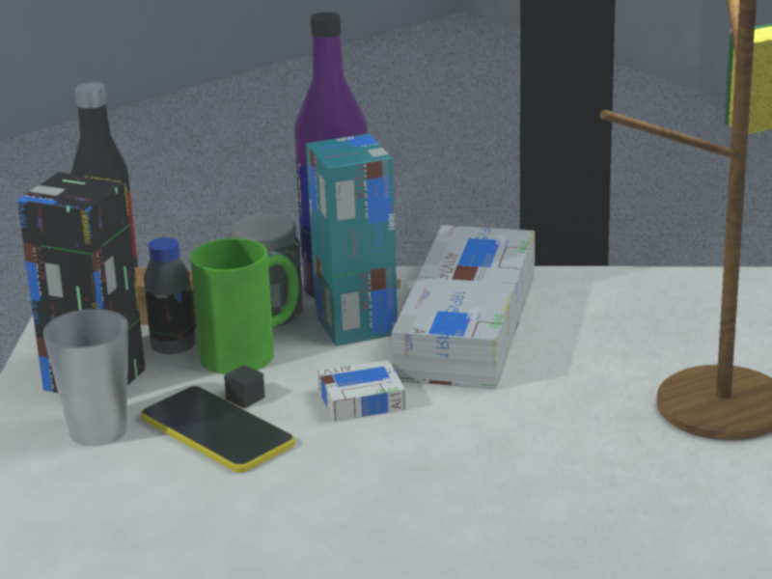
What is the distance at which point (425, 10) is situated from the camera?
18.101ft

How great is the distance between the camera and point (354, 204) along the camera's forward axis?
1718 millimetres

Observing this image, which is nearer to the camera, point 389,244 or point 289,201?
point 389,244

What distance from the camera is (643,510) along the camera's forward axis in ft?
4.915

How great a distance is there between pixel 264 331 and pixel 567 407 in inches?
12.10

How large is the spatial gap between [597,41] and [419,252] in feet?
2.542

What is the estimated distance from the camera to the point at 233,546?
1.470m

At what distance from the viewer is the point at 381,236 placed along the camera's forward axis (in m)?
1.743

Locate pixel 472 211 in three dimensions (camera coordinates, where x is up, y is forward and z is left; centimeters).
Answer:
(18.6, 421.5, -20.6)

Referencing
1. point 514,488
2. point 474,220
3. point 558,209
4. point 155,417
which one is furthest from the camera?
point 474,220

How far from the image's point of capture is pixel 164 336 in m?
1.767

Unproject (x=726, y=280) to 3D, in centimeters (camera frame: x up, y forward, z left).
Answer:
(0.8, 158.2, -30.5)

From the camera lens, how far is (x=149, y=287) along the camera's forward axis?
5.737 feet

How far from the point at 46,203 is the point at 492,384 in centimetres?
45.2

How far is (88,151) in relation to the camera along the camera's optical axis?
1.822m

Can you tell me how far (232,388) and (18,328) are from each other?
2.164 meters

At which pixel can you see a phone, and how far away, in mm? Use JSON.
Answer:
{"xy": [218, 428], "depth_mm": 1626}

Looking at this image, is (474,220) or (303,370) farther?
(474,220)

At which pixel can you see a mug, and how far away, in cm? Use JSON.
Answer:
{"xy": [236, 303], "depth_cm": 169.9}
